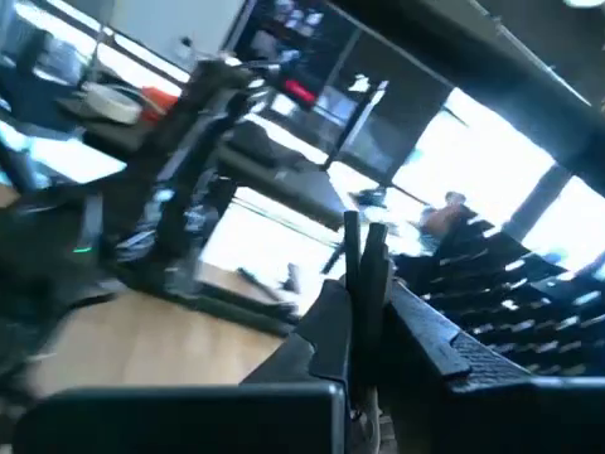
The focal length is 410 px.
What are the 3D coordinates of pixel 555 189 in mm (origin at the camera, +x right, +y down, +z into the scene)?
(1948, -287, 3027)

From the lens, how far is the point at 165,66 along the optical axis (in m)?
2.648

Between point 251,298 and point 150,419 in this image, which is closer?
point 150,419

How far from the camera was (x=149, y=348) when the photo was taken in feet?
2.016

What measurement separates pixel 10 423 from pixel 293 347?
0.337 metres

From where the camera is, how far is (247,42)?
4.322 ft

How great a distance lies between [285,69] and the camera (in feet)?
3.837

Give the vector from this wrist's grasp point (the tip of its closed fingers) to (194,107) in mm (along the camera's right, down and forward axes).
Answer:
(-136, -151, 354)

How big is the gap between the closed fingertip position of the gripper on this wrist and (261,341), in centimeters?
69.7

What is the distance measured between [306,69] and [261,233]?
472mm

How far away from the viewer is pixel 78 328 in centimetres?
58.0

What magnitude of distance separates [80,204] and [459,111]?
3611 mm

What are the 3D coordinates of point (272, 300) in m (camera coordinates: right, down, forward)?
(-0.062, 0.159, 0.889)

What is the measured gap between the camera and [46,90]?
2014 millimetres

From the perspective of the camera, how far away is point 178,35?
2605mm

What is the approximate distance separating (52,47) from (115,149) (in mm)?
1820

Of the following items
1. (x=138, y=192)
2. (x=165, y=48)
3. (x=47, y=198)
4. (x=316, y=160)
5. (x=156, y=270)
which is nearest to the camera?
(x=47, y=198)

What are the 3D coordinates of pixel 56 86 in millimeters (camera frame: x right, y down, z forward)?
(-1227, -702, 2103)

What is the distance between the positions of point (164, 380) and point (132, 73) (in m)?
2.531

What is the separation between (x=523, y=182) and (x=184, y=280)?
11.967ft

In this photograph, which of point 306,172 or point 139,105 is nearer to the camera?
point 139,105

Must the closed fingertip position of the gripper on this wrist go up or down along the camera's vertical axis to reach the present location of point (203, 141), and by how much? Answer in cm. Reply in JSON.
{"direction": "up", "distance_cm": 13.7}

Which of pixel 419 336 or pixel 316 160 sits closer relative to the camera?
pixel 419 336

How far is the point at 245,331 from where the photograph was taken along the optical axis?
0.773m

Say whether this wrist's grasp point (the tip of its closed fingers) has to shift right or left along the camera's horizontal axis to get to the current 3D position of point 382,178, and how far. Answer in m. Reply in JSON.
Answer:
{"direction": "right", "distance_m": 0.703}

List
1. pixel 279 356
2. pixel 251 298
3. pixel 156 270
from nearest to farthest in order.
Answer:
1. pixel 279 356
2. pixel 156 270
3. pixel 251 298

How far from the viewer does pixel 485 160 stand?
11.793 feet
